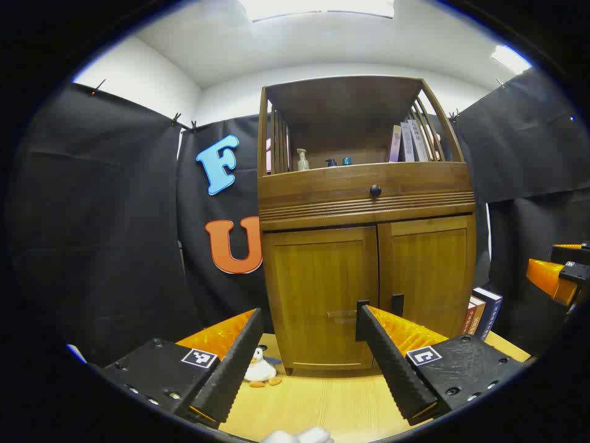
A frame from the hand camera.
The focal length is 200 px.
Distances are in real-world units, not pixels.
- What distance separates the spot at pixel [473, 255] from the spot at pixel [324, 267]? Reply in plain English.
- Best guess: 0.388m.
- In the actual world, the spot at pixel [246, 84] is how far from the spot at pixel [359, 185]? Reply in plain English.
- They're about 1.430m apart.
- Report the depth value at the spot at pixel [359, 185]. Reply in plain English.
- Estimated at 0.401m.
